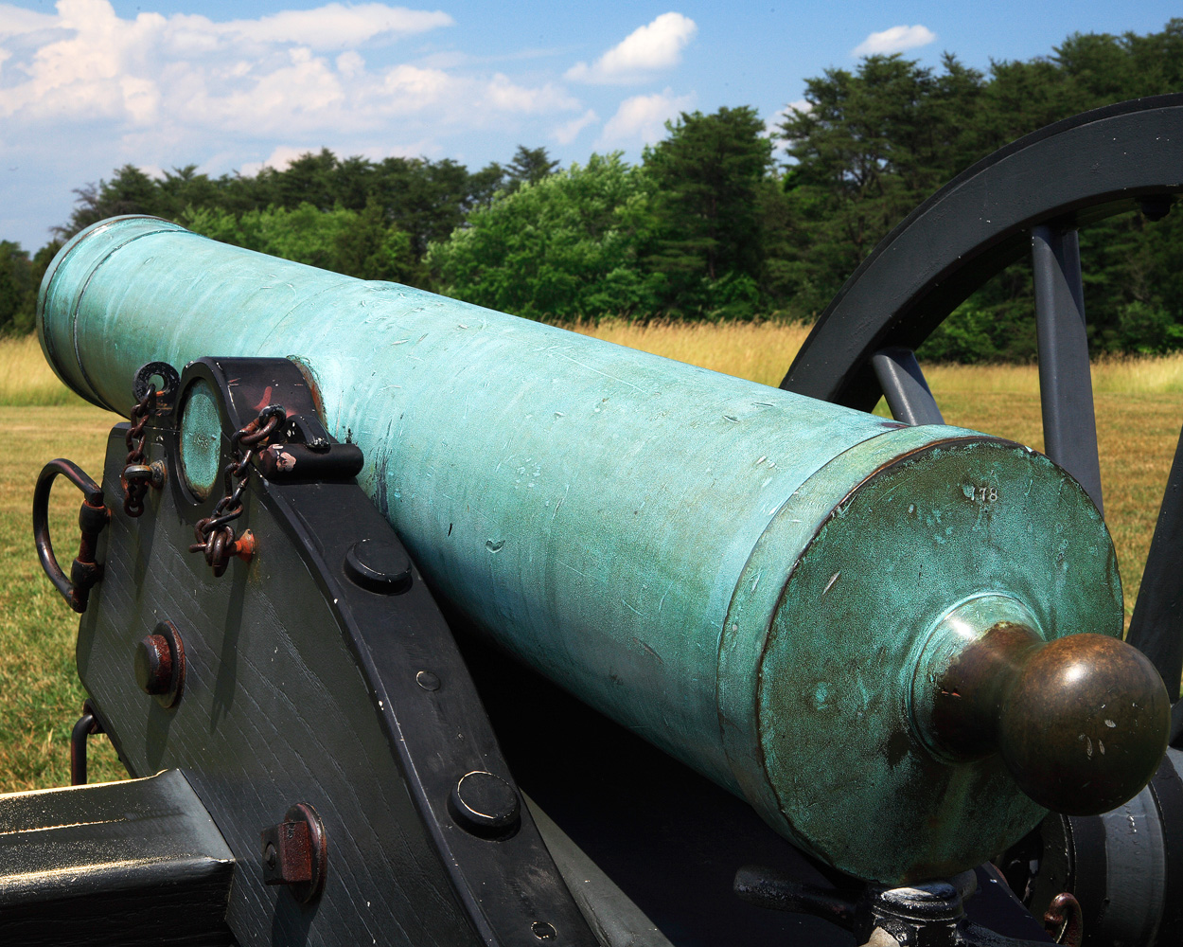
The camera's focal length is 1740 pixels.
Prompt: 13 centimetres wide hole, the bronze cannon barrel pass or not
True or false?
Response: False.

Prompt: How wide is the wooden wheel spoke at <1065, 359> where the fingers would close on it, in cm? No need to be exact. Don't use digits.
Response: Five centimetres.

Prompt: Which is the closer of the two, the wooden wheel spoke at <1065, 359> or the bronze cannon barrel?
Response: The bronze cannon barrel.

